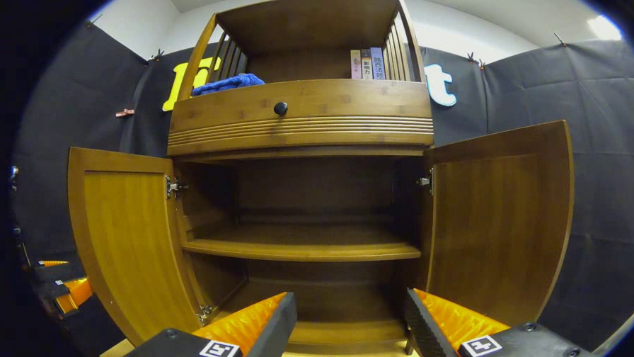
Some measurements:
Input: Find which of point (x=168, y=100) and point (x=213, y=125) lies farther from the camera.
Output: Point (x=168, y=100).
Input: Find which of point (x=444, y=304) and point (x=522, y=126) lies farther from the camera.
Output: Point (x=522, y=126).
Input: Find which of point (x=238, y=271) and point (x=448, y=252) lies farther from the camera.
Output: Point (x=238, y=271).
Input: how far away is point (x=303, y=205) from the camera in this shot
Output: 79.4 centimeters.
